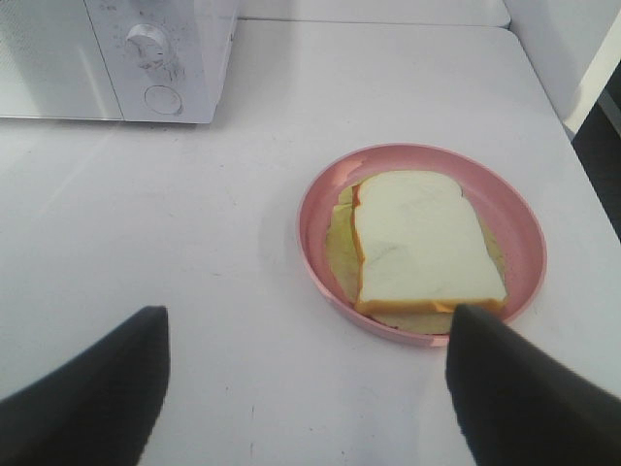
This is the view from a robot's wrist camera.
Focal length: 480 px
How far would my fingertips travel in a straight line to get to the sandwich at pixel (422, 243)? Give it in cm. 27.5
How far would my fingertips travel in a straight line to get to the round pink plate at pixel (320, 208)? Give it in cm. 33.4
